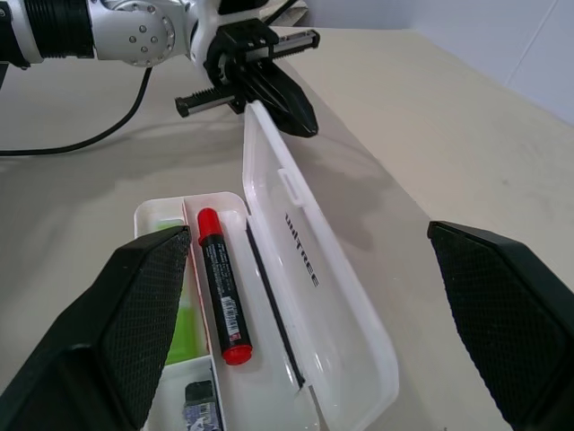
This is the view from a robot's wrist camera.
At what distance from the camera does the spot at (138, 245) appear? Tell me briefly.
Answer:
78 mm or so.
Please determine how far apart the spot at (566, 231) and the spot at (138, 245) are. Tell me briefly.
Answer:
The distance is about 432 mm.
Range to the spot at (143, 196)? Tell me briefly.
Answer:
Roughly 302 mm.
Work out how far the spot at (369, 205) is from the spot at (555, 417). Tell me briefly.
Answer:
I'd say 282 mm.
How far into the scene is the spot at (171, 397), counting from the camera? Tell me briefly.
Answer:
Approximately 194 mm.
